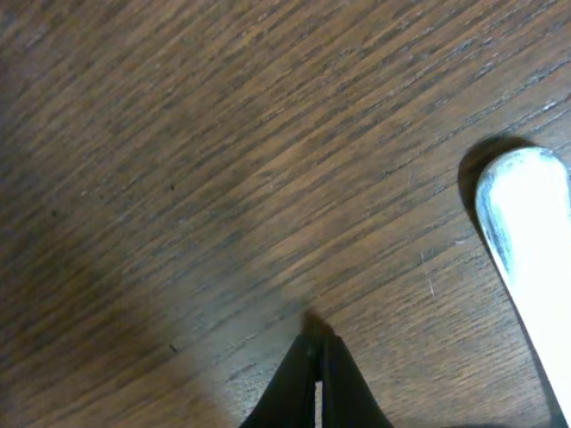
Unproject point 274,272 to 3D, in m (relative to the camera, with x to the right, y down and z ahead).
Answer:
(-0.002, 0.014, 0.091)

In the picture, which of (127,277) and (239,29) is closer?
(239,29)

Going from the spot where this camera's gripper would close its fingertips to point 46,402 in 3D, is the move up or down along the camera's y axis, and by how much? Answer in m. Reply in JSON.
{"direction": "down", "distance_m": 0.018}

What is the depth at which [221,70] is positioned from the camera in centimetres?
7.8

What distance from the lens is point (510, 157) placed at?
0.074 metres

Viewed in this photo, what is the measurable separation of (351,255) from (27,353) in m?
0.091

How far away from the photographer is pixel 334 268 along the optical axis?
88 mm

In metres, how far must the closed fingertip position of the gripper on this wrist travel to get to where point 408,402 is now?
0.028

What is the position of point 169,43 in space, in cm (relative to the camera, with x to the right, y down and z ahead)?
(-2.3, -3.4, 7.8)

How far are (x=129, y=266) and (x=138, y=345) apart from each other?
0.022 m

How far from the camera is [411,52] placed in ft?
0.237

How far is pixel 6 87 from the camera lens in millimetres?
86

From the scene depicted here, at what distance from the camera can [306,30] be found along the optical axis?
7.4 centimetres

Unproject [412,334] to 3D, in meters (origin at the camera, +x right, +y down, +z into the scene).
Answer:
(0.031, 0.029, 0.091)

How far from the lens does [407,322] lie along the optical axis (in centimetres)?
9.0

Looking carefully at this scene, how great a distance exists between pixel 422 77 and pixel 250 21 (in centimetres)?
3.5

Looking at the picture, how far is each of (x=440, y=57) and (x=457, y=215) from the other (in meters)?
0.033

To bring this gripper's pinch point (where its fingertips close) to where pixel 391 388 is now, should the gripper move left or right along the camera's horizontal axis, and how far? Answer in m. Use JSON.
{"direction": "right", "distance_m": 0.020}

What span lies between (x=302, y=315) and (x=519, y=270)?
0.164 ft

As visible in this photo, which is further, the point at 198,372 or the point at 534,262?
the point at 198,372

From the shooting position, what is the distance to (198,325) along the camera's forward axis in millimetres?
98

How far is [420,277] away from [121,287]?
0.072 metres

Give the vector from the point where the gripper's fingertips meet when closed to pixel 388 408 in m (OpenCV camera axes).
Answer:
(0.019, 0.016, 0.004)

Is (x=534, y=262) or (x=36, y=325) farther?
(x=36, y=325)

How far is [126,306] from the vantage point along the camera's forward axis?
0.325 ft
